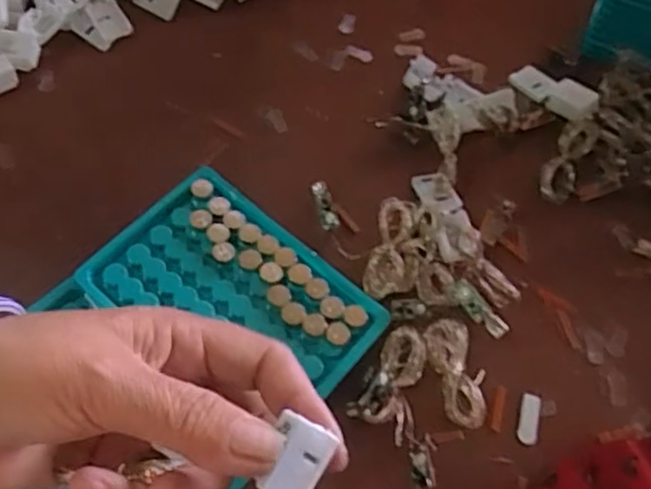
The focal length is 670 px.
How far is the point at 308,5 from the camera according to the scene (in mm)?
449

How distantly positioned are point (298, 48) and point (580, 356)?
0.812ft

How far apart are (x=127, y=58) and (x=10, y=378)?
26.0 cm

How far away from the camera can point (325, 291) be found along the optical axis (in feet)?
1.118

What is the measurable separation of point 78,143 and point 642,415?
33.3 centimetres

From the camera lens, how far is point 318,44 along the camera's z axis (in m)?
0.436

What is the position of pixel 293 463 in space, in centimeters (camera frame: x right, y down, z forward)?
(-1.1, 7.2, 22.3)

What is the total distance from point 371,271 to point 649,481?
0.156 m

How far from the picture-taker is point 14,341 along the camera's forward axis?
220 mm

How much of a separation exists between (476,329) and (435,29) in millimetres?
226

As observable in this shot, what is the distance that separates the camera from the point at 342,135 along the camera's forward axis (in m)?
0.404

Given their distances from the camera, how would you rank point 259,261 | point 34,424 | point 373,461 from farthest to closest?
point 259,261 > point 373,461 > point 34,424

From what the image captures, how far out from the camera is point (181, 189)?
358 millimetres

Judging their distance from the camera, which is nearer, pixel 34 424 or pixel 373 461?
pixel 34 424

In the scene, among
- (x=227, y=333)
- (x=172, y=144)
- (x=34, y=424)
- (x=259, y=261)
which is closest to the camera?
(x=34, y=424)

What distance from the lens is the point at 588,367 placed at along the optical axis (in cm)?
35.7

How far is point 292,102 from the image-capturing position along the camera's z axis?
41.2 cm

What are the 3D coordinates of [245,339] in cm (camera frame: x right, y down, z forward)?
(-3.1, 3.6, 25.8)

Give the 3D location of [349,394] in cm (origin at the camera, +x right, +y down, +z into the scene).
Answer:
(1.1, 7.0, 32.1)

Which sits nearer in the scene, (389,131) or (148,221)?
(148,221)

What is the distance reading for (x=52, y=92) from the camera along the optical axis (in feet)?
1.298

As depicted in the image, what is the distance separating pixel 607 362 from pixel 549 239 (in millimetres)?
72

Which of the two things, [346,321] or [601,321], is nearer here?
[346,321]
